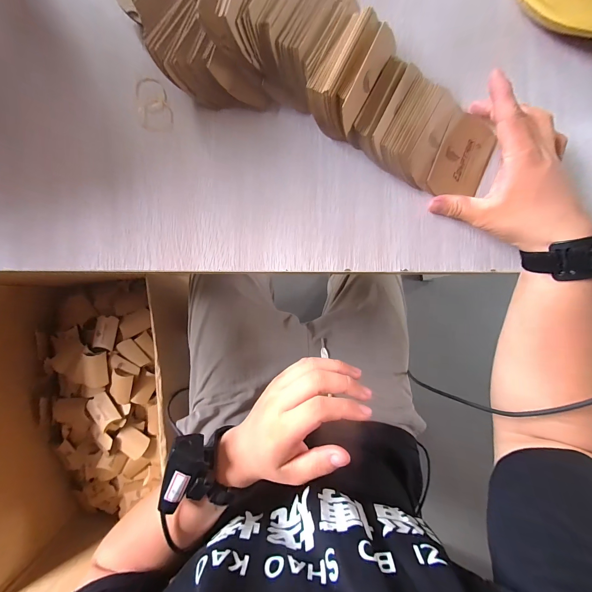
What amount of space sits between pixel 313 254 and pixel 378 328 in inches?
10.41

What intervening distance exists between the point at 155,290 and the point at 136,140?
1.050 feet

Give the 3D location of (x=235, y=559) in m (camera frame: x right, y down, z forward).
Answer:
(-0.056, 0.241, 0.250)

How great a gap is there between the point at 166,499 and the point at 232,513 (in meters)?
0.111

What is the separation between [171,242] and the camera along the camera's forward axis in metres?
0.285

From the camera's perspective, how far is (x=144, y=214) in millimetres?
283

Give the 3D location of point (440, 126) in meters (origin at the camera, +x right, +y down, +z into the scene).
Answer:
(0.150, -0.177, 0.284)

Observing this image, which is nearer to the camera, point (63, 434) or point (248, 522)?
point (248, 522)

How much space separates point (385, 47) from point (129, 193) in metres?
0.287

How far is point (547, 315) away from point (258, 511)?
0.380 m

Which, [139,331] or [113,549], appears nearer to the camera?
[113,549]

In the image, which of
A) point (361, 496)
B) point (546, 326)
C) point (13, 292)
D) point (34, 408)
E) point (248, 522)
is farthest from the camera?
point (34, 408)

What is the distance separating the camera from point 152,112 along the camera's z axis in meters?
0.290

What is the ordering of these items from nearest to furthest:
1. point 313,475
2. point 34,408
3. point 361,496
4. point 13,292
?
point 313,475 < point 361,496 < point 13,292 < point 34,408

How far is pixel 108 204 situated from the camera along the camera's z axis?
28.2 cm

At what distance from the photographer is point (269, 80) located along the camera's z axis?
0.267m

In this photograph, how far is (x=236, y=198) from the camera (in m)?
0.288

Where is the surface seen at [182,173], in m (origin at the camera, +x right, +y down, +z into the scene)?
(-0.121, -0.130, 0.290)

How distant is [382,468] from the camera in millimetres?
433

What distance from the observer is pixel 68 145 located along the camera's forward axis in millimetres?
287

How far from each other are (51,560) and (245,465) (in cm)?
77.1

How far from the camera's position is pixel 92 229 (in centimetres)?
28.3

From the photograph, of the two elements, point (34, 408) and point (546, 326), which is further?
point (34, 408)
